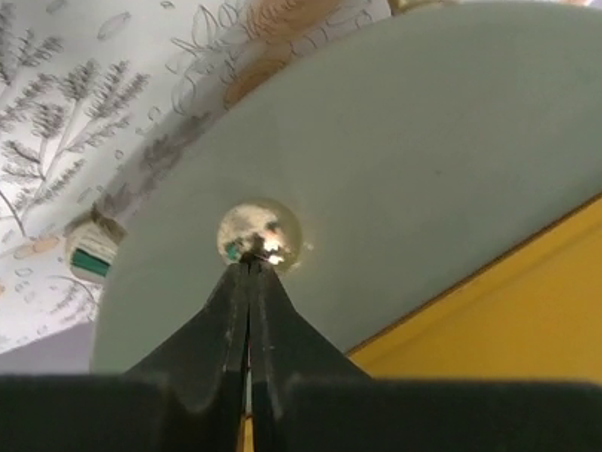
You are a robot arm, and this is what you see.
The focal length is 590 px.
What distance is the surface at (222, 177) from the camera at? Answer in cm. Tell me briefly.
17.4 centimeters or so.

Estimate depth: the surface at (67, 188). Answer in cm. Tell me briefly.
Looks like 19.7 centimeters.

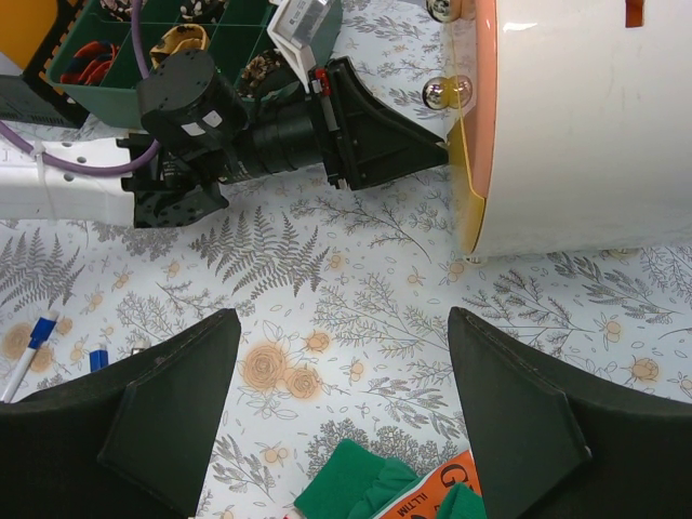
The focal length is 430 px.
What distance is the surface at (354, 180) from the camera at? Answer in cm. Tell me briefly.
35.8 centimeters or so.

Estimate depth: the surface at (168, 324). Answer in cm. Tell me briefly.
Looks like 43.4 centimeters.

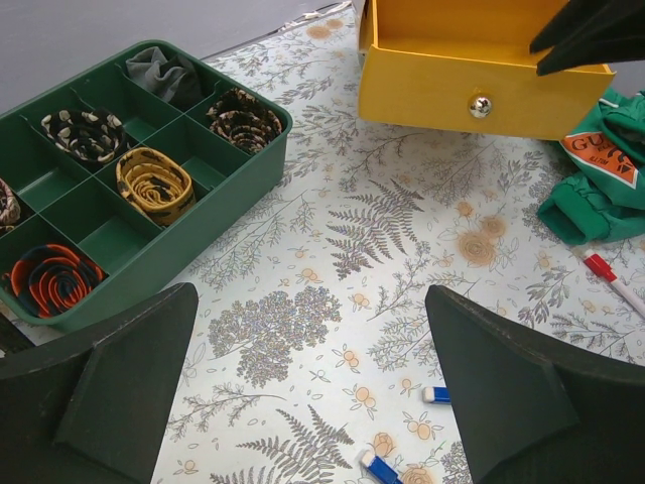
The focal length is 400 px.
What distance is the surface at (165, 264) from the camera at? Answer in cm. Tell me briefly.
37.2 centimeters or so.

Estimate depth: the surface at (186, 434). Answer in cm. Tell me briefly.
Looks like 33.1 centimeters.

